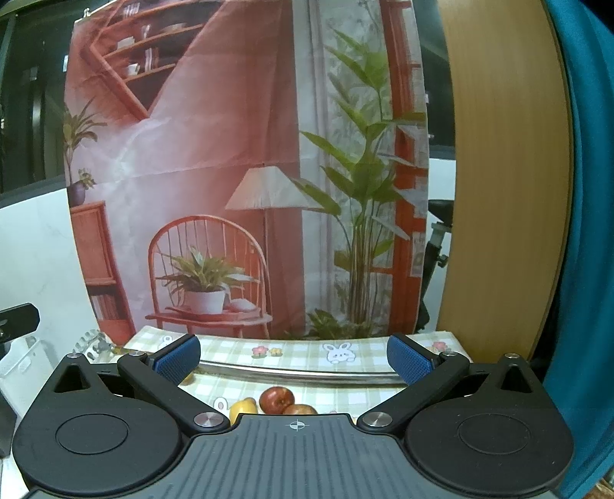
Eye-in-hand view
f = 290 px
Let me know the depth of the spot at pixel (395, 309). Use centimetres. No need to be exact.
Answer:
about 92cm
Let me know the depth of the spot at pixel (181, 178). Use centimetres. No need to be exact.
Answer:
about 78cm
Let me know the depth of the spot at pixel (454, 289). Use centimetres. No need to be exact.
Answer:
about 70cm
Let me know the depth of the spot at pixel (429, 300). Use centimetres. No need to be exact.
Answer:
about 118cm
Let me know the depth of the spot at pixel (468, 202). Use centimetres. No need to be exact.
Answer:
about 61cm
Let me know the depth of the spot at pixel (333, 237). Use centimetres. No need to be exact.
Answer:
about 85cm
